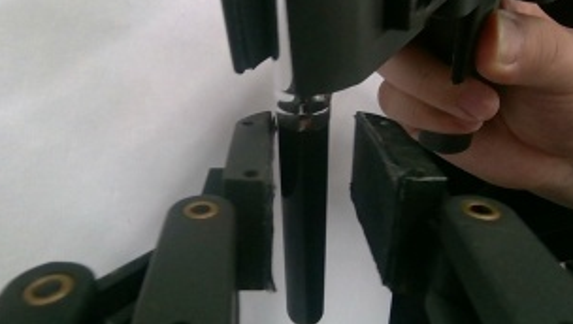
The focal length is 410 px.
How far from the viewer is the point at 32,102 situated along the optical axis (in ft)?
0.475

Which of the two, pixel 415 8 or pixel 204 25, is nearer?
pixel 415 8

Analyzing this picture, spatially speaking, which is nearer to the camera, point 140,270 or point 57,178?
point 140,270

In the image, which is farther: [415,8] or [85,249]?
[85,249]

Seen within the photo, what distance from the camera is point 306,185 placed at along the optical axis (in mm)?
102

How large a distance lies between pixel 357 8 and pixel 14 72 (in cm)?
13.4

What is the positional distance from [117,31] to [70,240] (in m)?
0.101

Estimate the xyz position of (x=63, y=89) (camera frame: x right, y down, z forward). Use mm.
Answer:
(-87, -28, 155)

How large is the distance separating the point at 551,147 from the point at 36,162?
204 millimetres

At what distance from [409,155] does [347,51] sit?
0.027 meters

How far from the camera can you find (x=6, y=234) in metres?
0.122

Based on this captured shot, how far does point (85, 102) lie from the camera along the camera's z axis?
0.159 metres

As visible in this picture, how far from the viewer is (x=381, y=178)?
87mm

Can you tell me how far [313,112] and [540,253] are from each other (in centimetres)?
5.5

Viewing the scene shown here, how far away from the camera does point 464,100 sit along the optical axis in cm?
16.0

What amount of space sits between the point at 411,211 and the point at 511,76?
8.3 cm

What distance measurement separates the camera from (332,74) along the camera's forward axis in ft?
0.249

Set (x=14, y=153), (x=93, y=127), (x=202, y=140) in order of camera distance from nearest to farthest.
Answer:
(x=14, y=153)
(x=93, y=127)
(x=202, y=140)

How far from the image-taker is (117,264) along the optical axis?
0.464 feet

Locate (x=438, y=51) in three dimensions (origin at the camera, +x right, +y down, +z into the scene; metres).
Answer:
(0.060, -0.044, 0.162)

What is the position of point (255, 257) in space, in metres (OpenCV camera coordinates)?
(-0.006, 0.019, 0.082)

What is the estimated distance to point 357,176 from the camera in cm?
10.7

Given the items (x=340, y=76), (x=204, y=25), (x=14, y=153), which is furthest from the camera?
(x=204, y=25)
